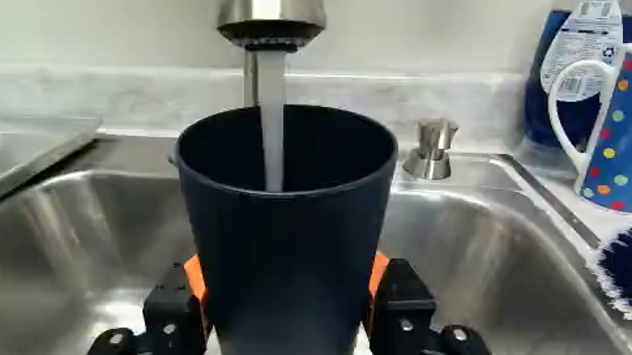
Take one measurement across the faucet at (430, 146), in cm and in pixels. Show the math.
Actual span ≈ 6.4 cm
Endpoints: (425, 177), (435, 119)
Span in pixels = √((435 − 425)² + (177 − 119)²) = 59 px
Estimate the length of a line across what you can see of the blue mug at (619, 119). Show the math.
Actual span ≈ 14.5 cm
Endpoints: (619, 51), (619, 210)
Span in pixels = 210 − 51 = 159 px
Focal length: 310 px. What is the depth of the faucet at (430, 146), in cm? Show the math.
Distance from the camera = focal length × actual span / span in pixels = 310 × 6.4 / 59 = 33.6 cm
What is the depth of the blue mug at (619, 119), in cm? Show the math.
Distance from the camera = focal length × actual span / span in pixels = 310 × 14.5 / 159 = 28.3 cm
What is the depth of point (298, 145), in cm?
15.7
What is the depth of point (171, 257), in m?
0.409
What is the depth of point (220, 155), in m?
0.141
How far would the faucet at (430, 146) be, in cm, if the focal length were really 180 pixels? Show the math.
Distance from the camera = focal length × actual span / span in pixels = 180 × 6.4 / 59 = 19.5 cm
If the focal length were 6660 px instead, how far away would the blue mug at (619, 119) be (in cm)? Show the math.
Distance from the camera = focal length × actual span / span in pixels = 6660 × 14.5 / 159 = 607.4 cm
